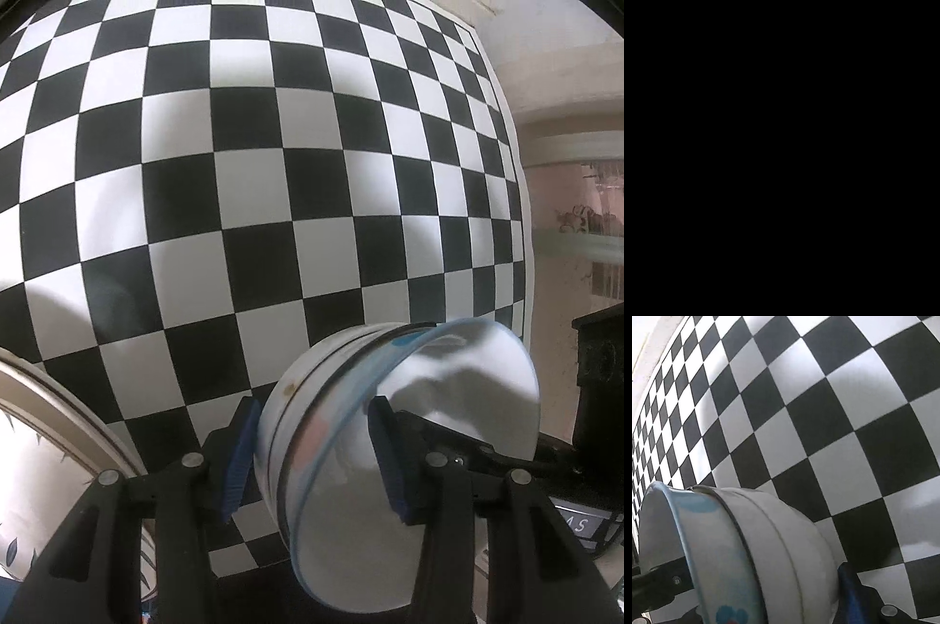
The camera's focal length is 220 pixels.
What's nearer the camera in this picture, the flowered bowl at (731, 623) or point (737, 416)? flowered bowl at (731, 623)
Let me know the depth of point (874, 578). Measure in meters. 0.126
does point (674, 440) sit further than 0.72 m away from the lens No.
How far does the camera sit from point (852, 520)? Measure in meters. 0.136
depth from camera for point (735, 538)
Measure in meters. 0.082
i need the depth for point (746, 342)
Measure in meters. 0.189
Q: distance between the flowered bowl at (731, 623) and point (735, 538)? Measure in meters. 0.032
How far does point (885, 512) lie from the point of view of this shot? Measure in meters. 0.122
